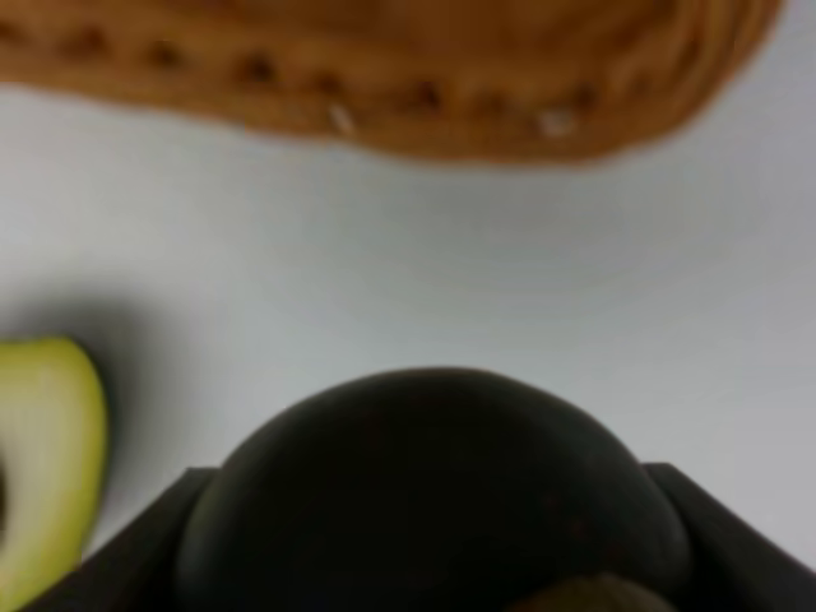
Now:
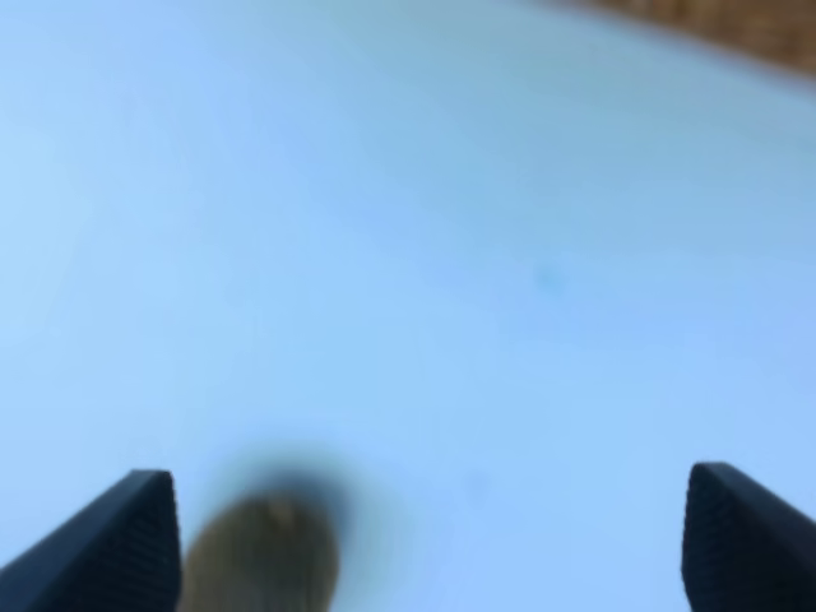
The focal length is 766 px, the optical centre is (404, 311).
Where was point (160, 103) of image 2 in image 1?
out of view
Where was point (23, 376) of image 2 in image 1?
out of view
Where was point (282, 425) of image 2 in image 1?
out of view
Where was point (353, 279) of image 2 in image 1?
out of view
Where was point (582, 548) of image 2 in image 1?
out of view
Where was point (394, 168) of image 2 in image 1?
out of view
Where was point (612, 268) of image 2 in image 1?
[174, 308]
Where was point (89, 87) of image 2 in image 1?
out of view
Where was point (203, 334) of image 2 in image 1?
out of view
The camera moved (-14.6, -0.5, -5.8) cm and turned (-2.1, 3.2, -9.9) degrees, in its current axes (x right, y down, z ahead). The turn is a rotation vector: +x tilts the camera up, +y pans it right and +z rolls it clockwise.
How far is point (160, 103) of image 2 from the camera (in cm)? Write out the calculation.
Match in image 1: out of view, so can't triangulate
Depth by eye ≈ 25.7 cm
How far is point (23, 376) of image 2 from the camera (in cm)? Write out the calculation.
Match in image 1: out of view, so can't triangulate
Depth by eye ≈ 28.1 cm
